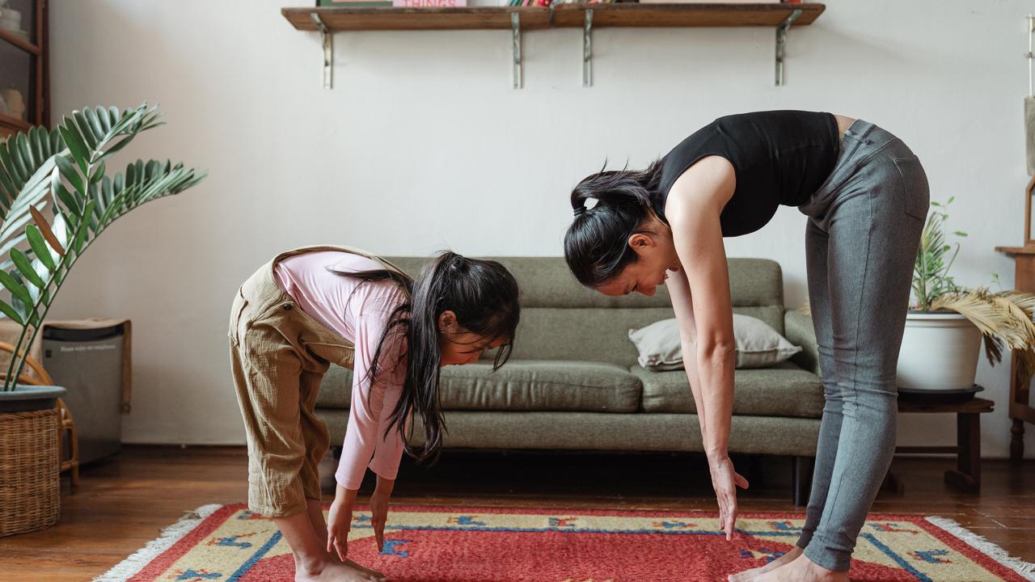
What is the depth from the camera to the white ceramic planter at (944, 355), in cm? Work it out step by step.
Opposite edges: (899, 349), (980, 349)
Real span parallel to the image plane ≈ 25.0 cm
Apparent span = 980 - 899 = 81 px
Focal length ≈ 760 px
Depth = focal length × real span / apparent span = 760 × 25.0 / 81 = 234.6 cm
